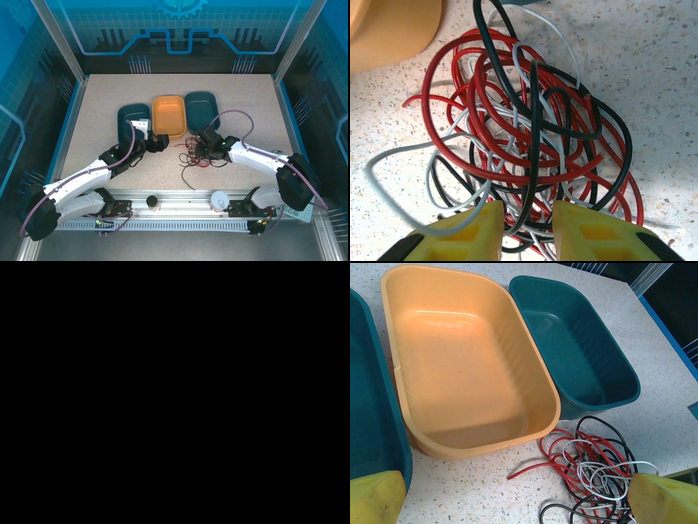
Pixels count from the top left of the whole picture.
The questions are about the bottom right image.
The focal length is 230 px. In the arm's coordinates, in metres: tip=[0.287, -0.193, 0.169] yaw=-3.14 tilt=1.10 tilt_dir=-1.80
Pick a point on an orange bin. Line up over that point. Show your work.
Orange bin: at (467, 367)
Where the gripper would land: (448, 519)
Gap right in the picture ~ -0.008 m, ignoring height (the point only appears right of the landing spot because of the viewpoint)
Gap up in the picture ~ 0.182 m
Picture right, in the arm's axes = (cos(yaw), sin(yaw)) = (cos(-3.14), sin(-3.14)) = (-1.000, -0.002)
Picture up, in the arm's axes = (-sin(yaw), cos(yaw)) = (0.002, -1.000)
Move = gap right * picture right + gap up * picture up = -0.008 * (-1.000, -0.002) + 0.182 * (0.002, -1.000) = (0.008, -0.182) m
Target = tip + move = (0.287, -0.193) + (0.008, -0.182) = (0.295, -0.375) m
Length of the move = sqrt(0.008**2 + (-0.182)**2) = 0.182 m
Lined up before the move (within 0.02 m)? 0.182 >= 0.02, so no
